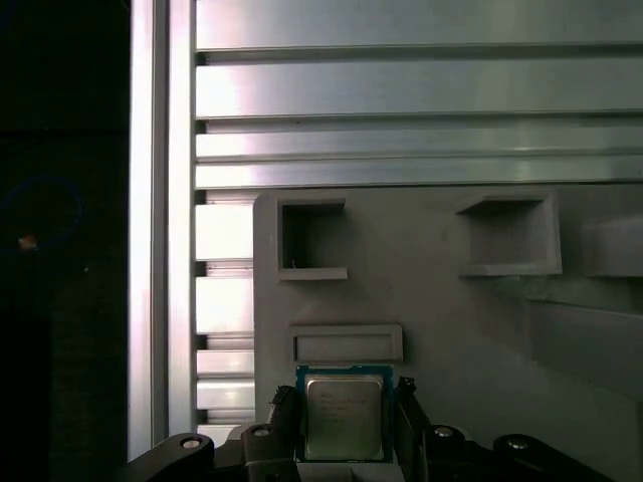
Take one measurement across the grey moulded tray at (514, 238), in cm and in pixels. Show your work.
Physical size ~ 3.6 cm
Opposite edges: (507, 194), (511, 274)
Apparent size = sqrt((511 - 507)**2 + (274 - 194)**2) = 80 px
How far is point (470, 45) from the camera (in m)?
0.226
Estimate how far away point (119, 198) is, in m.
1.093
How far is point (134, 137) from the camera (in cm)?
22.4
